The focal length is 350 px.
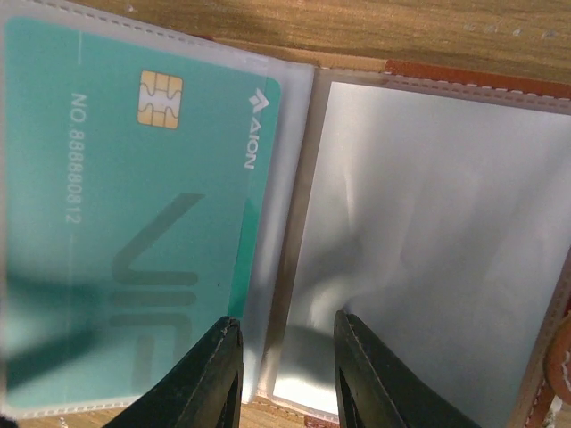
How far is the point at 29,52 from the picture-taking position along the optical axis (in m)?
0.063

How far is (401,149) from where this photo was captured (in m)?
0.088

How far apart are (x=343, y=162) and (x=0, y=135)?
0.073 meters

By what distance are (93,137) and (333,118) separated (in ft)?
0.183

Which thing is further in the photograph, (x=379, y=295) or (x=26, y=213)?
(x=379, y=295)

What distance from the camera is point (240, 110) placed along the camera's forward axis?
0.081m

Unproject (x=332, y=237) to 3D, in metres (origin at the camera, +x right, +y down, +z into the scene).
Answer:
(0.012, 0.006, 0.095)

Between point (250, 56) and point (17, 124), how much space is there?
1.92 inches

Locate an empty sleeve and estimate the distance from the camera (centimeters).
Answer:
(429, 241), 9.0 centimeters

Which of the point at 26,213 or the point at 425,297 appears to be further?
the point at 425,297

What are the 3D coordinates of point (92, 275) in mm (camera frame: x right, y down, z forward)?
(-45, 14, 79)

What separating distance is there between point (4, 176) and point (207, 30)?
6.0cm

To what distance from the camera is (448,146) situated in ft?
0.280

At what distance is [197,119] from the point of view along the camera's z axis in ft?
0.255

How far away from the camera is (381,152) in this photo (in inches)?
3.50

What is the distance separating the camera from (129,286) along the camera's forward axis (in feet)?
0.273

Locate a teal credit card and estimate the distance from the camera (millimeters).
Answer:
[134,224], 79 millimeters

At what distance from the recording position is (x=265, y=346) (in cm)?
10.6
